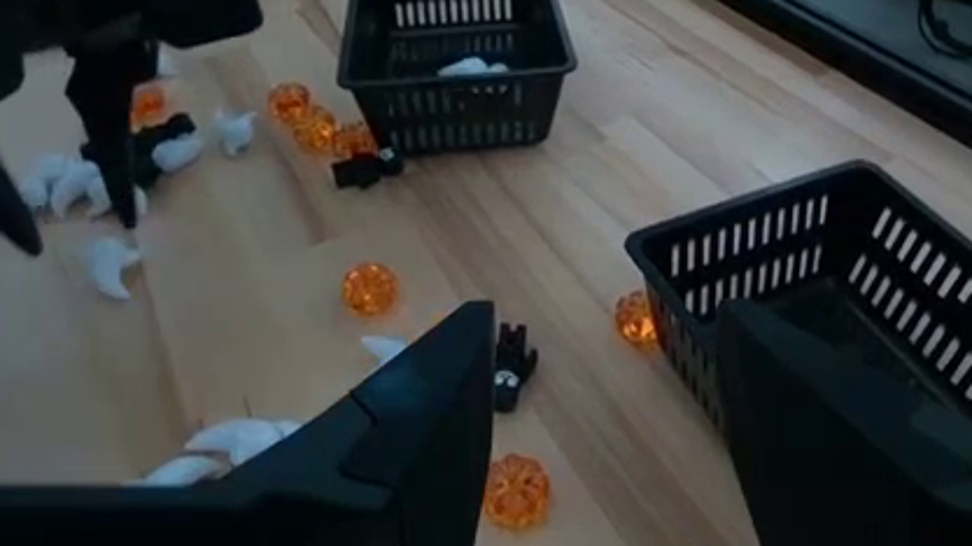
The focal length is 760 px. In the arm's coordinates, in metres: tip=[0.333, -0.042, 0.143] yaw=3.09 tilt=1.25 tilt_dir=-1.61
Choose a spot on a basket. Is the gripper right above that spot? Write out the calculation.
Basket: at (448, 5)
Going straight down, the gripper lands: below the image
Offset right in the image ≈ -0.067 m
Offset up in the image ≈ 0.351 m
Image right, in the arm's axes = (cos(yaw), sin(yaw)) = (cos(3.09), sin(3.09)) = (-0.999, 0.052)
Image up, in the arm's axes = (-sin(yaw), cos(yaw)) = (-0.052, -0.999)
Move = offset right · image right + offset up · image up = -0.067 · (-0.999, 0.052) + 0.351 · (-0.052, -0.999) = (0.049, -0.354) m
Goal = tip + move = (0.333, -0.042) + (0.049, -0.354) = (0.382, -0.396) m
Length of the move = √(0.049² + (-0.354)²) = 0.357 m
Lined up (within 0.02 m)? 0.357 ≥ 0.02, so no
